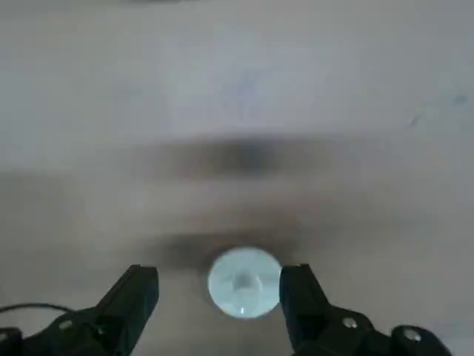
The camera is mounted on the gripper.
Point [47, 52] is 0.000 meters above the table.
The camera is 0.214 meters above the table.
